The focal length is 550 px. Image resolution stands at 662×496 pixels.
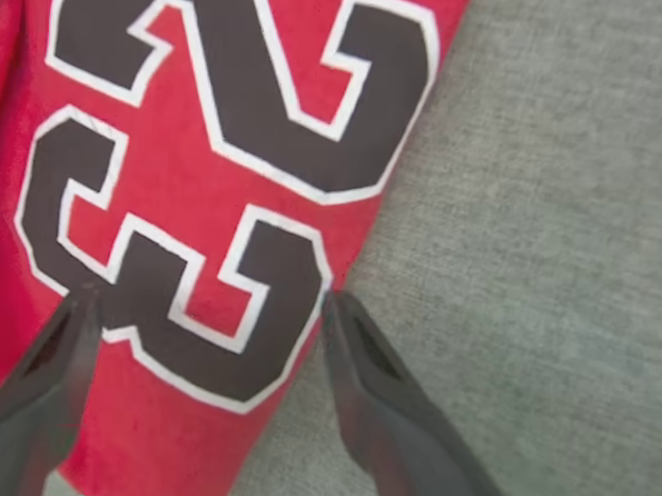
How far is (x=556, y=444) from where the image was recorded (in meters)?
0.13

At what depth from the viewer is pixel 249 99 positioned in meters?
0.12

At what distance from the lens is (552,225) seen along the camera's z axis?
0.12m

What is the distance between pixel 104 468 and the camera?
130mm

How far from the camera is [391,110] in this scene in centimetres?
11.7

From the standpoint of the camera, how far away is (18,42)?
131 millimetres

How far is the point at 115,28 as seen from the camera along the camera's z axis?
0.401 feet

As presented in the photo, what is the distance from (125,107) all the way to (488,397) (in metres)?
0.10

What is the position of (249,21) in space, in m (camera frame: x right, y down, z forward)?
(-0.017, -0.049, 0.117)

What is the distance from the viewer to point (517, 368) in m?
0.13

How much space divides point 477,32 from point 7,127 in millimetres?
116

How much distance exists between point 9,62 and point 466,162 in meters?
0.12

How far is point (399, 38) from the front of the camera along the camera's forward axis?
116 millimetres

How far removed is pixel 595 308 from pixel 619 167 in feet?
0.09

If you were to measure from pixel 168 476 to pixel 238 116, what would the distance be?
0.286 feet

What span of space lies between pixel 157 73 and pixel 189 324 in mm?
58

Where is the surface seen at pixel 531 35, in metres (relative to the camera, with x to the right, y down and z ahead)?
(0.039, -0.043, 0.123)

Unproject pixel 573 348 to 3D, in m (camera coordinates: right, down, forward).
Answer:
(0.048, 0.021, 0.126)
